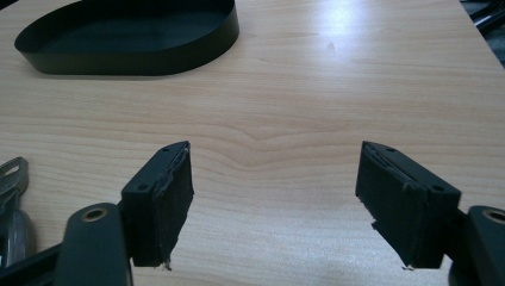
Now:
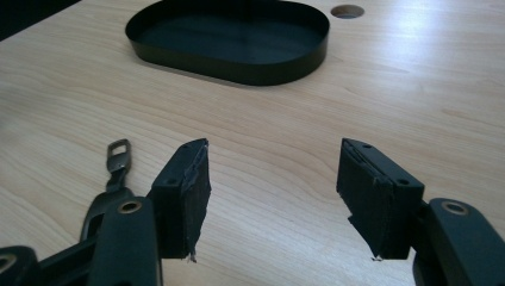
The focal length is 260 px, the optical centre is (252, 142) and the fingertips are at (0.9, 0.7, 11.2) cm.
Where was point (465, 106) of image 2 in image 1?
[371, 53]
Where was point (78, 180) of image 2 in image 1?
out of view
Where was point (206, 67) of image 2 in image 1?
[112, 65]
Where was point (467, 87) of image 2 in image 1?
[371, 37]
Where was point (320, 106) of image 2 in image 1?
[237, 80]
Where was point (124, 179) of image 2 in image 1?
[17, 200]
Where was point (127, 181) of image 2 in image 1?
[22, 202]
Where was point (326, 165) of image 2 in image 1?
[246, 134]
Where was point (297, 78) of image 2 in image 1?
[211, 59]
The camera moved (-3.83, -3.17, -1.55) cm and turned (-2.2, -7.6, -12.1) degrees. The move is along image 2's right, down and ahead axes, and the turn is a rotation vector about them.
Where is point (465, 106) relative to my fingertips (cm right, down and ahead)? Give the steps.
Same point in image 1: (371, 53)
Lens distortion: small
With the camera's turn undone = (371, 53) rotated by (2.2, 7.6, 12.1) degrees = (437, 68)
Parallax in y = 68 - 106 = -38 px
Pixels from centre = 68 - 142 = -74 px
Depth = (focal length * move down - pixels from centre * move ahead) / parallax = (260 * (-3.17) - (-74) * (-1.55)) / (-38) = (-824.2 - 114.7) / (-38) = -938.9 / (-38) = 24.7 cm
Right of the camera ~ 20.5 cm
Down from the camera ~ -3.5 cm
From the fingertips = (right, down, depth) - fingertips = (20.5, -3.5, 24.7) - (0.9, 0.7, 11.2) = (19.6, -4.2, 13.5) cm
Between the fingers? no
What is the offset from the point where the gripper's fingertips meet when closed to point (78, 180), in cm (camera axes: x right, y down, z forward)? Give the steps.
Same point in image 1: out of view, so can't triangulate
Estimated depth ~ 23.8 cm
Right of the camera ~ -16.1 cm
Down from the camera ~ 3.5 cm
From the fingertips = (right, down, depth) - fingertips = (-16.1, 3.5, 23.8) - (0.9, 0.7, 11.2) = (-17.0, 2.8, 12.6) cm
Between the fingers? no
